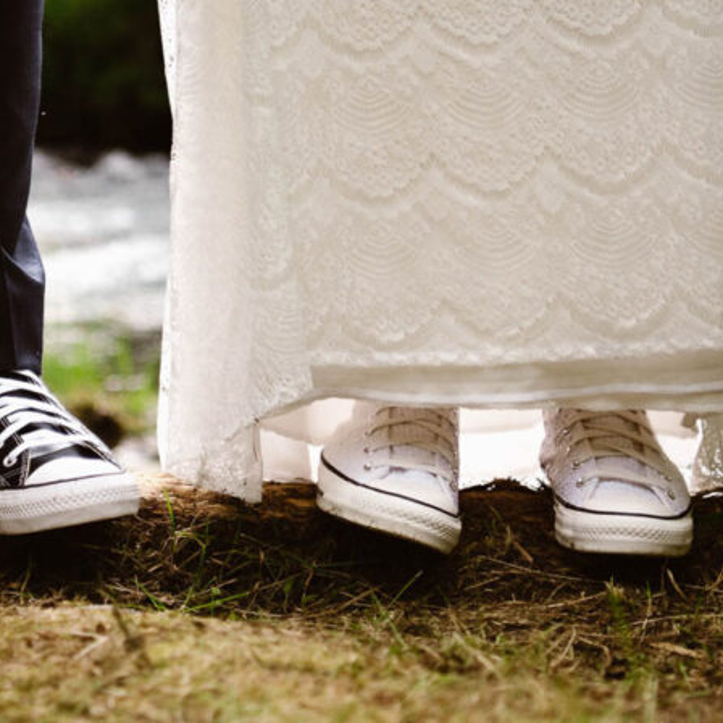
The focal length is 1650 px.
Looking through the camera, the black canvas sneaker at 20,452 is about 123.7cm away.
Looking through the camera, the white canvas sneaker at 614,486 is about 125.4cm away.
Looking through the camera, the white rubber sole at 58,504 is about 121.0cm away.
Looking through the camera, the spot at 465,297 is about 120.5cm away.
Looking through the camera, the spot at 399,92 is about 118.6cm away.
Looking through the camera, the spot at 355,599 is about 122.2cm away.
